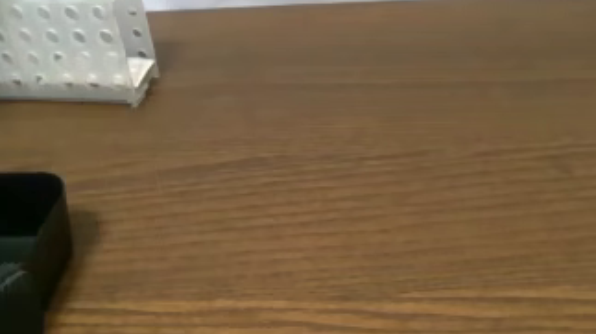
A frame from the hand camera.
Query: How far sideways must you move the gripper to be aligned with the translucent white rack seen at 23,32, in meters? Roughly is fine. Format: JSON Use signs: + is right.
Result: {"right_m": -0.24}
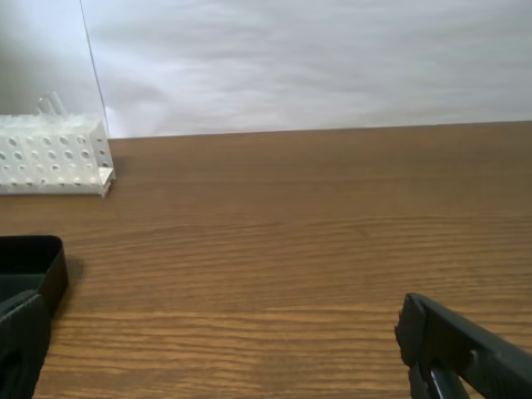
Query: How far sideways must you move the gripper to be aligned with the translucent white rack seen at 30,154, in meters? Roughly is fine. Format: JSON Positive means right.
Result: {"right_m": -0.25}
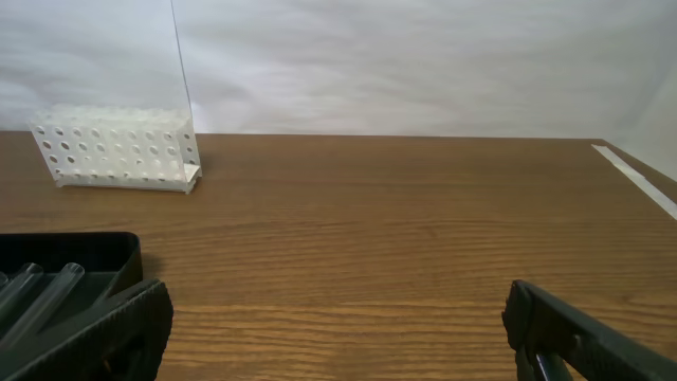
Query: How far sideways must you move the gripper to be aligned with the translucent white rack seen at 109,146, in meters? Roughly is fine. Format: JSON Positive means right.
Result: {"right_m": -0.29}
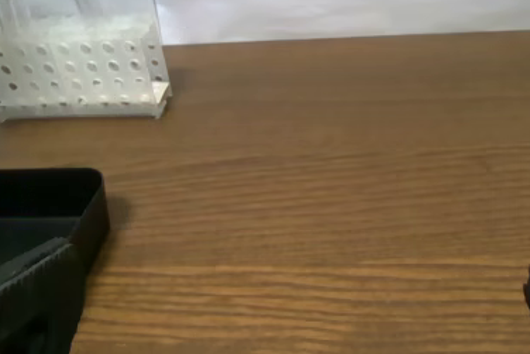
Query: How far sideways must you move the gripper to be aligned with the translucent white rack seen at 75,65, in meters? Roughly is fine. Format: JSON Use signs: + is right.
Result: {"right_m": -0.23}
